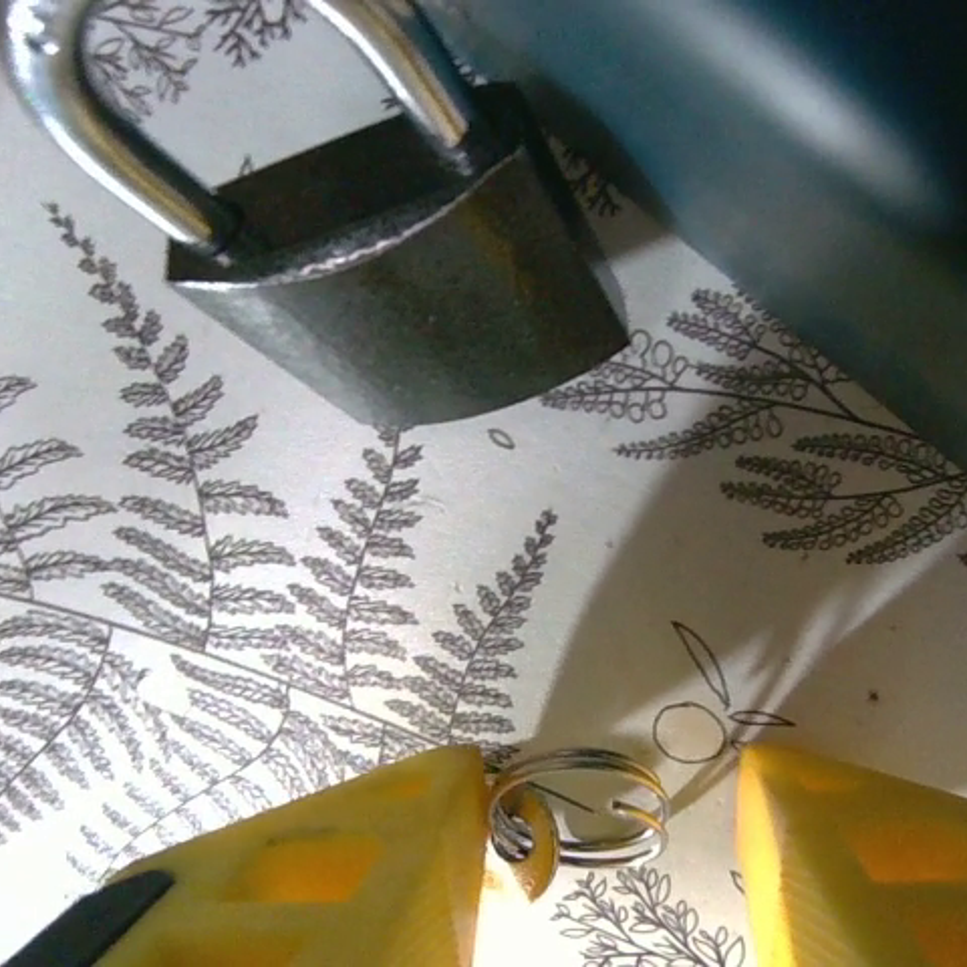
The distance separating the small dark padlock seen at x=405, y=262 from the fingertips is 6.4cm.
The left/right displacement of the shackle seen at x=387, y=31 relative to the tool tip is 1.4cm left.
